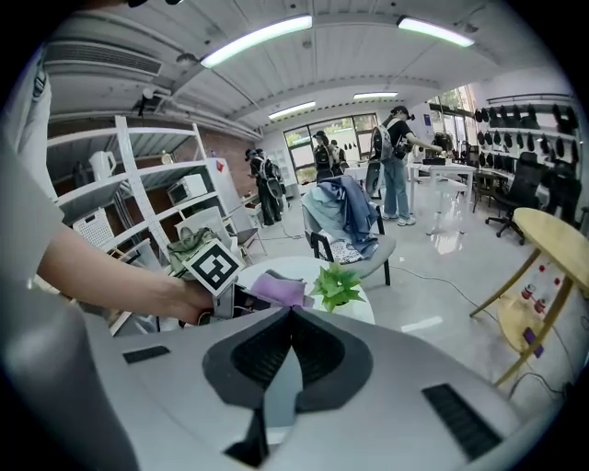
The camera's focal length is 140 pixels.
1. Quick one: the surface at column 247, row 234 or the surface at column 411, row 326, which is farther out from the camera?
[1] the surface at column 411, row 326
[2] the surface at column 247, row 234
[2]
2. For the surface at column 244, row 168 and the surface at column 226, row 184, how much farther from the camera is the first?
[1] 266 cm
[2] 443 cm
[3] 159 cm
[3]
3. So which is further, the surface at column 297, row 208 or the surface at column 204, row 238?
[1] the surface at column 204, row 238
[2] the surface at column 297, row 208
[2]
